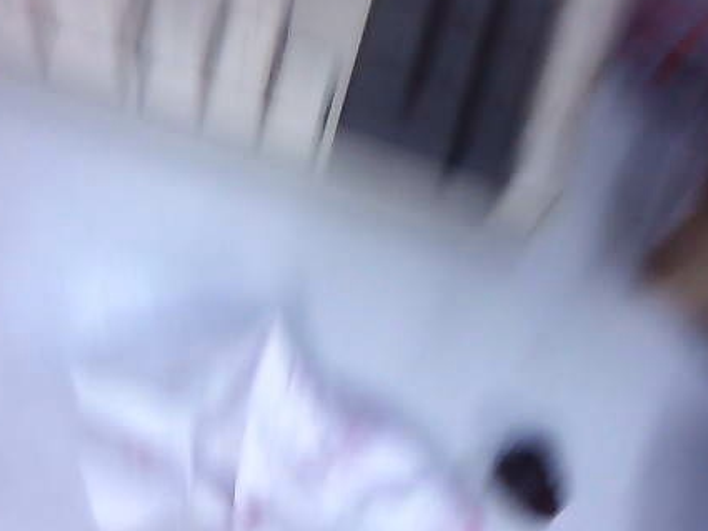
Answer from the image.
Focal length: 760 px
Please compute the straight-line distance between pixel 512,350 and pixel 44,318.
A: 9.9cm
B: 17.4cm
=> B
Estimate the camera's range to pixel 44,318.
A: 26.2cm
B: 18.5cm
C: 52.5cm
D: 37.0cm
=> A
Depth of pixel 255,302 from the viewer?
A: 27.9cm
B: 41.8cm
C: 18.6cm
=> A
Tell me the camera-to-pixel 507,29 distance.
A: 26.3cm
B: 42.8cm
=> A
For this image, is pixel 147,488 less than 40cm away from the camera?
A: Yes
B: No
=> A
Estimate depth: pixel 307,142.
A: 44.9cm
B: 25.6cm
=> B
